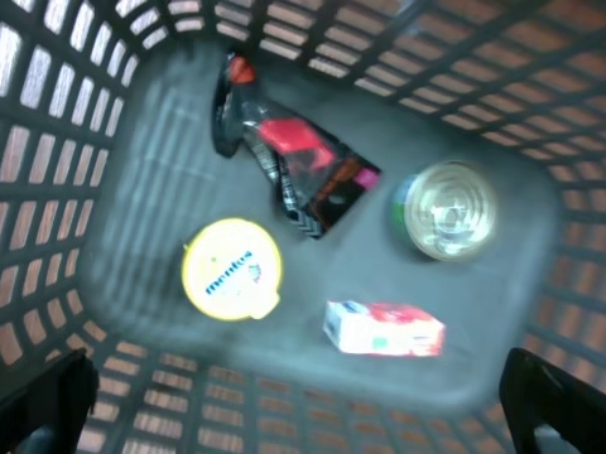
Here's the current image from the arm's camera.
- Is pixel column 559, row 304 or is the basket at column 600, row 114 the farther one from the camera?
A) the basket at column 600, row 114
B) pixel column 559, row 304
- B
- Distance from camera to the dark packet at column 297, row 158: does it exceed 20 inches?
A) No
B) Yes
- A
- Estimate how far from the lens the can at column 448, row 211 is.
A) 5.9 inches
B) 24.6 inches
C) 12.1 inches
D) 2.9 inches
- C
- Need depth of the small carton at column 385, row 328 from the camera.
A) 5.6 inches
B) 11.2 inches
- B
- Quick one: how much further out is pixel column 595, row 265 than pixel column 575, row 391?
A) 9.4 inches
B) 4.4 inches
C) 20.0 inches
- A
